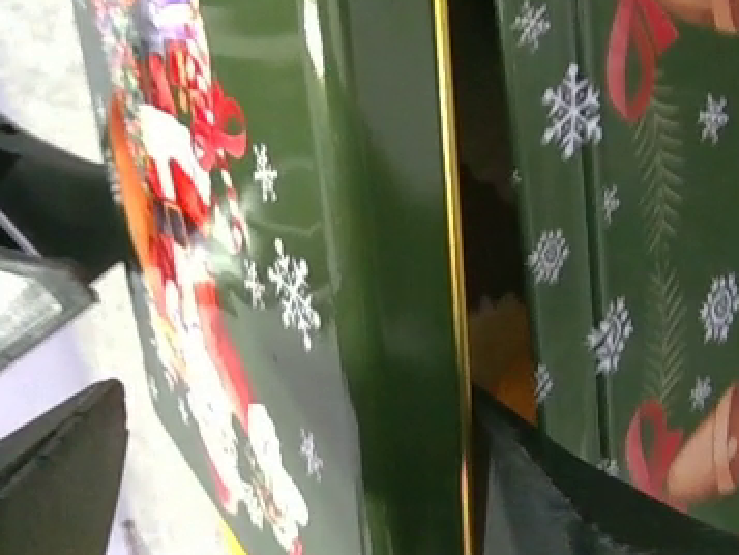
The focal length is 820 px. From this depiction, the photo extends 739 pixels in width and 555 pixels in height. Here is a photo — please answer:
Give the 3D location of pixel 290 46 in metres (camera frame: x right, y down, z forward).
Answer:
(-0.010, -0.030, 0.106)

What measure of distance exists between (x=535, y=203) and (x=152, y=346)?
158 millimetres

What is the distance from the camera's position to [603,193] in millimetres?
110

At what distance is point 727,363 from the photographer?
0.141 metres

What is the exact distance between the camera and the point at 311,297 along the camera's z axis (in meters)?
0.120

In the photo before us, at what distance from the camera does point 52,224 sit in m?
0.283

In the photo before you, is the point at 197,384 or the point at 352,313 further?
the point at 197,384

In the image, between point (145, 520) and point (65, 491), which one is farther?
point (145, 520)

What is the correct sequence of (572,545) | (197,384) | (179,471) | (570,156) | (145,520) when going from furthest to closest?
(145,520)
(179,471)
(197,384)
(570,156)
(572,545)

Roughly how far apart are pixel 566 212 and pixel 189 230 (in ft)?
0.296

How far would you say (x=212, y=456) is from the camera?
20.0 cm

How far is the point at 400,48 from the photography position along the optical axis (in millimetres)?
100

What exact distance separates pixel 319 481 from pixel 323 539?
1.2 centimetres

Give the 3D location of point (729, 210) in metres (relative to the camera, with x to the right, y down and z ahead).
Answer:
(0.056, -0.010, 0.130)

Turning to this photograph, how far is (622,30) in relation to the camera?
0.105m

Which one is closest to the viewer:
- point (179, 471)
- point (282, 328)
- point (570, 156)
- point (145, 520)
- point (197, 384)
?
point (570, 156)

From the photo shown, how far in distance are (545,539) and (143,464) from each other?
0.642 meters

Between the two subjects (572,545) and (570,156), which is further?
(570,156)

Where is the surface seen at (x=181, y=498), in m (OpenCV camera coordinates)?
(-0.140, 0.163, 0.590)

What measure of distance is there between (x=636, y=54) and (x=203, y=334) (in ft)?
0.358

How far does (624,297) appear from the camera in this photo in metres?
0.118

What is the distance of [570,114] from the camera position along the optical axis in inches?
4.08

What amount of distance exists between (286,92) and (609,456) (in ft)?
0.238
